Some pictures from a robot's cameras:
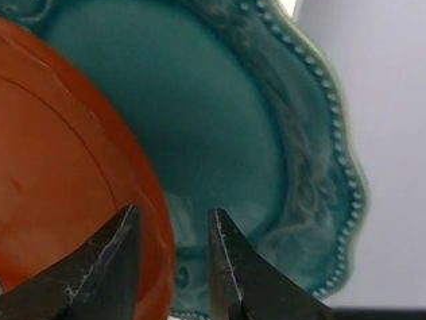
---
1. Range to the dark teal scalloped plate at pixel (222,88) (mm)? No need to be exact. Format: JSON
{"value_mm": 199}
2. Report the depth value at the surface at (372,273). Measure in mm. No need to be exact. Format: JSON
{"value_mm": 372}
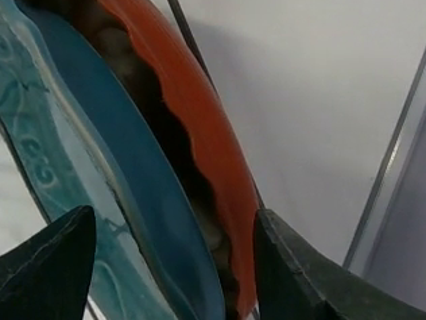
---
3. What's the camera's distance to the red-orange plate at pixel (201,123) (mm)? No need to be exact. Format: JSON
{"value_mm": 153}
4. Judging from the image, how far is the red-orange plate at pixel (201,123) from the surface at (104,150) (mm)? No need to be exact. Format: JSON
{"value_mm": 31}
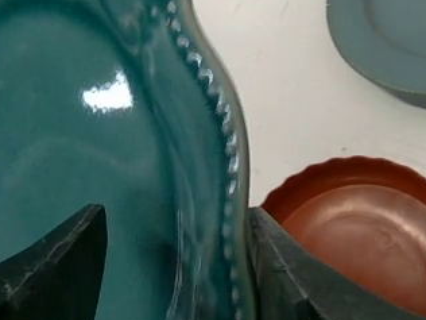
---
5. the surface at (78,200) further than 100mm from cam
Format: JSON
{"value": true}
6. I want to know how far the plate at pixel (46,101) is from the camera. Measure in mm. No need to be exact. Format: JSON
{"value_mm": 184}
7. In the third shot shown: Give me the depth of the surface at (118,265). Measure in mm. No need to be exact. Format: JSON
{"value_mm": 167}
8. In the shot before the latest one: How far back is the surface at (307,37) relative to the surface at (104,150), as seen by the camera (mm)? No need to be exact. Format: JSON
{"value_mm": 173}
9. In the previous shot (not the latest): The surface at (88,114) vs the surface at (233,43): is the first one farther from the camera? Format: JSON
{"value": false}
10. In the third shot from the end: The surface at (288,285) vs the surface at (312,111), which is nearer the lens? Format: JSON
{"value": "surface at (288,285)"}
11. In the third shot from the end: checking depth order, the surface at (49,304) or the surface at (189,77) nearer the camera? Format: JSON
{"value": "surface at (49,304)"}
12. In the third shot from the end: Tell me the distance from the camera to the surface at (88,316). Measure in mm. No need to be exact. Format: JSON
{"value_mm": 83}
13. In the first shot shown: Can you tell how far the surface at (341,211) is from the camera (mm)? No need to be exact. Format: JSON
{"value_mm": 188}
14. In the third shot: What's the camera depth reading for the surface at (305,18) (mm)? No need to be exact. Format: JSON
{"value_mm": 447}
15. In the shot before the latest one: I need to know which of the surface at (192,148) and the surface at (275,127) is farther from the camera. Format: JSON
{"value": "surface at (275,127)"}
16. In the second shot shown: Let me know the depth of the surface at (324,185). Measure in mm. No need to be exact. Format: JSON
{"value_mm": 330}
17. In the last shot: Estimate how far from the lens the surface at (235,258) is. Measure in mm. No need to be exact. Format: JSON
{"value_mm": 125}
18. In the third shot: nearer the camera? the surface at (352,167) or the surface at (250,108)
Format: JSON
{"value": "surface at (352,167)"}
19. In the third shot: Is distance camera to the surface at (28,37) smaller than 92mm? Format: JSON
{"value": false}
